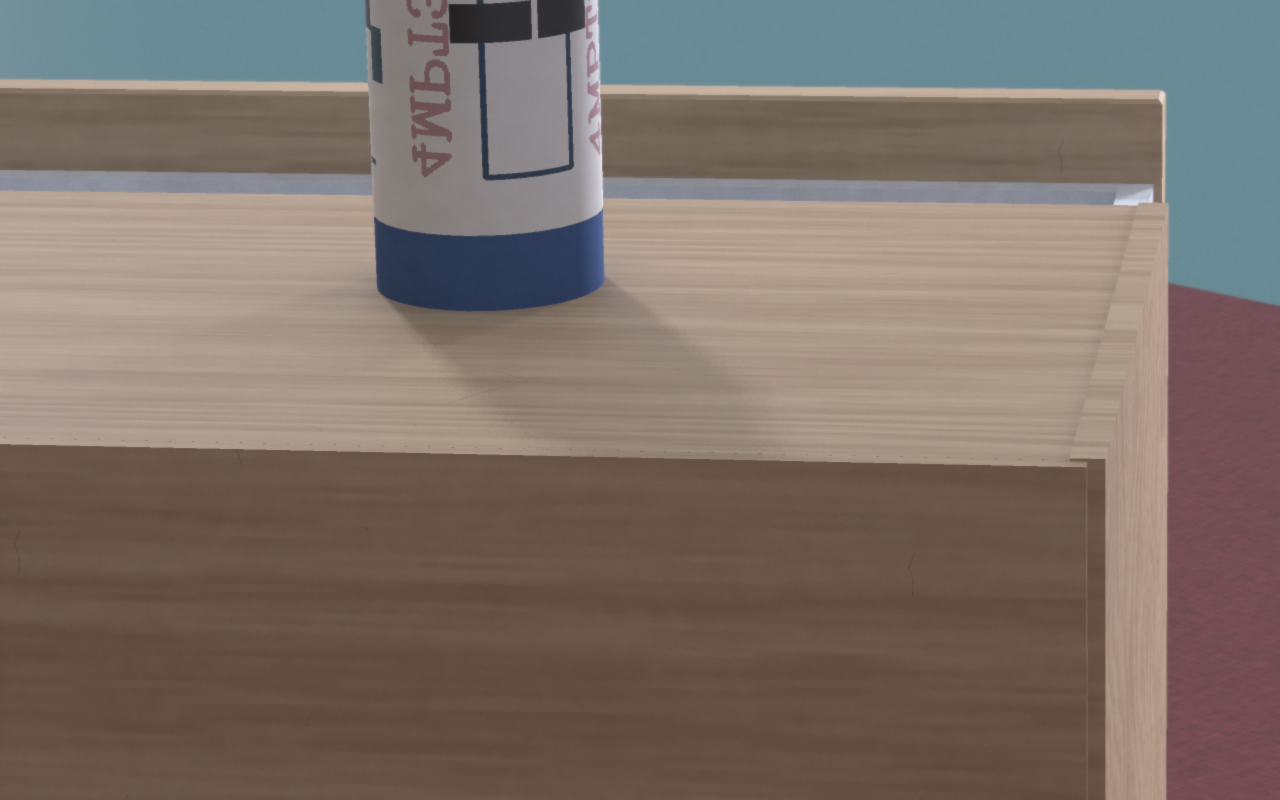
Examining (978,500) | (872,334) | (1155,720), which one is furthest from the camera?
(1155,720)

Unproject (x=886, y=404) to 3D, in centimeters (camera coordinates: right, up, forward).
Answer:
(4.4, -0.1, 88.5)

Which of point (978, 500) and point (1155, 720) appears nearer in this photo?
point (978, 500)

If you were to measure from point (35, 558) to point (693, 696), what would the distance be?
0.120 meters

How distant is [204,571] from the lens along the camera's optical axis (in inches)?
34.46

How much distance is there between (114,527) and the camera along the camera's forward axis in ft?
2.873

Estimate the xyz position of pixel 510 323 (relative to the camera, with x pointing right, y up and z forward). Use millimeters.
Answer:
(-25, 15, 947)

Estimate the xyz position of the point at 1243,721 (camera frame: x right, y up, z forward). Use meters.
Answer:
(0.596, -0.318, 4.899)

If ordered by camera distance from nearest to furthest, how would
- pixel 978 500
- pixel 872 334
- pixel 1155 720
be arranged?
pixel 978 500, pixel 872 334, pixel 1155 720

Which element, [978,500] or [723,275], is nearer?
[978,500]

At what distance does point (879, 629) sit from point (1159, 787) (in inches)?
7.63

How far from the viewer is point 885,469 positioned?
0.850m

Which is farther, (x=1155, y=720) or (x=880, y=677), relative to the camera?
(x=1155, y=720)

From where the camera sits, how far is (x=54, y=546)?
0.878 m

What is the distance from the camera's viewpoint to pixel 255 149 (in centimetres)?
120.1

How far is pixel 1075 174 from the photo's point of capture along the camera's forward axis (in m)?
1.170

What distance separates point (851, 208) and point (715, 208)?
0.028 metres

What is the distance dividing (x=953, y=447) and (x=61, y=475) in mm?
157

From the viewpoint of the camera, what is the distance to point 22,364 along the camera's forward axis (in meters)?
0.926

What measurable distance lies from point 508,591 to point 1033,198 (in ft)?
1.082

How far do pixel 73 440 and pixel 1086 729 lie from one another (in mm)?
185

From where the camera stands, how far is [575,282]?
3.157 ft

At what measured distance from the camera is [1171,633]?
5167mm
